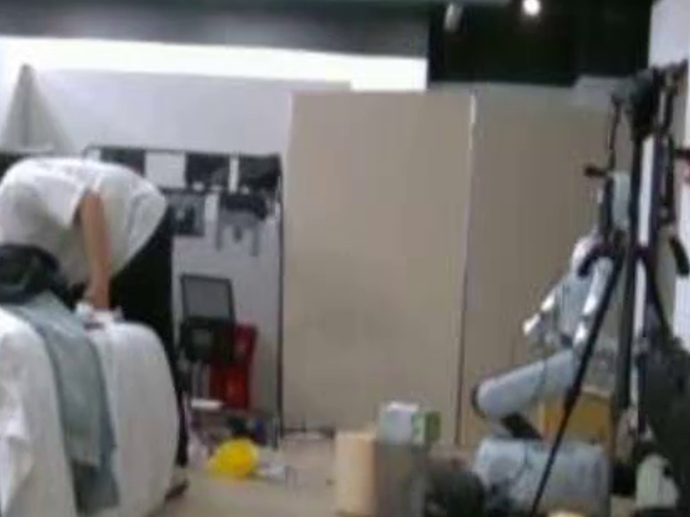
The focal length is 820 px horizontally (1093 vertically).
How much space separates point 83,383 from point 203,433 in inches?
128.69

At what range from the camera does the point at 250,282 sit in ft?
19.033

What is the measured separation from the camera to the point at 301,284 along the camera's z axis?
227.38 inches

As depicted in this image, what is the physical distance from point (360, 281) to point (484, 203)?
0.938m

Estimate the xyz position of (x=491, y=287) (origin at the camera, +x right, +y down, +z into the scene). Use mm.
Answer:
(993, 165, 5862)

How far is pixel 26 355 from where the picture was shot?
1633 millimetres

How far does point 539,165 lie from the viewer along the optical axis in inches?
231.79

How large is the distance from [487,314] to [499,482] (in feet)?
7.236

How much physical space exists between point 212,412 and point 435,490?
2327 mm

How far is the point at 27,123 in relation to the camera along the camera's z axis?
6809 millimetres

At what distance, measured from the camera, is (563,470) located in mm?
3628

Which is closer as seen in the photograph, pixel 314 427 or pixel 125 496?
pixel 125 496

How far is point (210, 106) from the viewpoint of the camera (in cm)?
646.1

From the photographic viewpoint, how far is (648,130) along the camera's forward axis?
2988 mm

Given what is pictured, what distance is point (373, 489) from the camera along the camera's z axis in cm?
325.1

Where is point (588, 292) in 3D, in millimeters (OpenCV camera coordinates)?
(1071, 125, 3813)

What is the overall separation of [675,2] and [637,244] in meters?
5.123

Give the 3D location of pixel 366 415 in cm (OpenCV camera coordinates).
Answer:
(14.1, 83.5, 578.8)

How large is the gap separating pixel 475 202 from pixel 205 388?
210.6cm
